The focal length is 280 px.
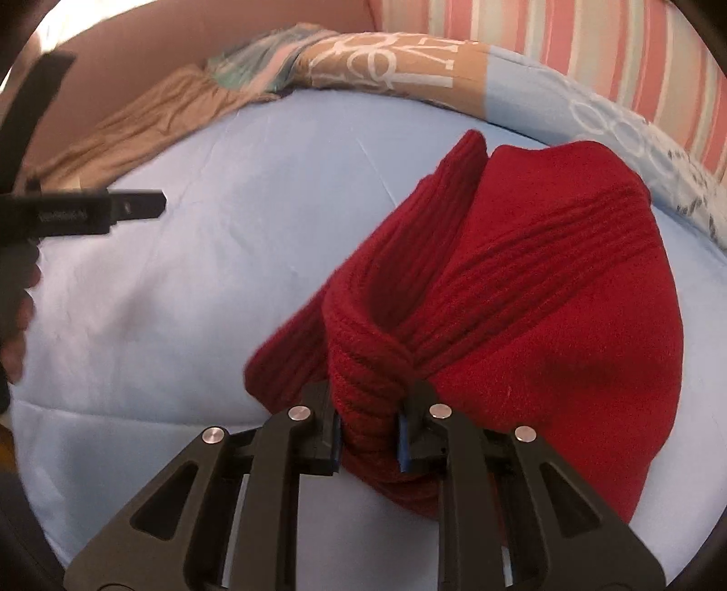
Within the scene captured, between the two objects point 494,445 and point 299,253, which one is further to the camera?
point 299,253

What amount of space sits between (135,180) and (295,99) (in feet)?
1.528

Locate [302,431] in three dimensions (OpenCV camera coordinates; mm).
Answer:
(-17, 40, 72)

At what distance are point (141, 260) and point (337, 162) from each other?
0.257 metres

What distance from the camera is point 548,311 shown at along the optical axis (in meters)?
0.106

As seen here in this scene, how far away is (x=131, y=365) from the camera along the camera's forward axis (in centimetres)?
14.6

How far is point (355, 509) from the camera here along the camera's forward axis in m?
0.103

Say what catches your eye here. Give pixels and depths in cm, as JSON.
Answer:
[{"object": "dark red knit sweater", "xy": [536, 282], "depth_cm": 11.0}, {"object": "light blue bed cover", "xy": [191, 291], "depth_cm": 19.3}]

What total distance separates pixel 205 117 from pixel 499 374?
766 millimetres

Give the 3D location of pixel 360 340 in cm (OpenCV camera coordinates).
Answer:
(-0.1, 1.5, 8.2)

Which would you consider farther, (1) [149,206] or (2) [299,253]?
(2) [299,253]

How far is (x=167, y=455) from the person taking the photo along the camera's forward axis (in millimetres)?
113

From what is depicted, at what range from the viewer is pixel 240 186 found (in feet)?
0.976

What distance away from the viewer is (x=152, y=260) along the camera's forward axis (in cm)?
21.8

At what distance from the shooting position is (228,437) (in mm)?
64

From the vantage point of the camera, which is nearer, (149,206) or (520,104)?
(149,206)

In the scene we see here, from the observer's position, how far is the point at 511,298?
0.111 metres

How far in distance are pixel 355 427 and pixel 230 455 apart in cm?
3.8
